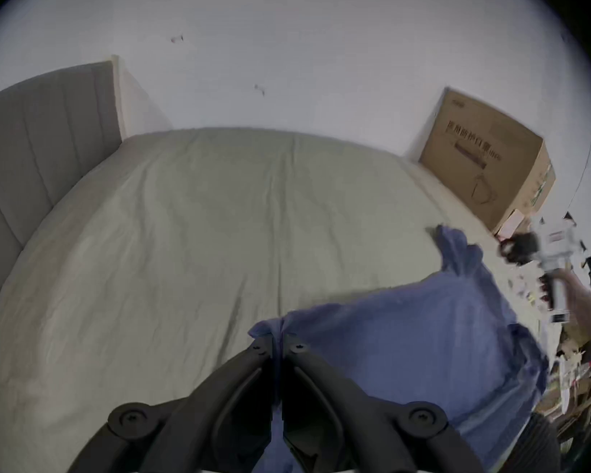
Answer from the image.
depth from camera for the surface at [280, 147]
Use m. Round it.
Approximately 0.62 meters.
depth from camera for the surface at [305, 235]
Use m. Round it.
Approximately 0.33 meters.
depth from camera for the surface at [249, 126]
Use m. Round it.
Approximately 0.77 meters.
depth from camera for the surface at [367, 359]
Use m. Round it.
Approximately 0.19 meters.
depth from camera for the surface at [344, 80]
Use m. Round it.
Approximately 0.70 meters.
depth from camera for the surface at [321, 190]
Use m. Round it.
Approximately 0.45 meters.
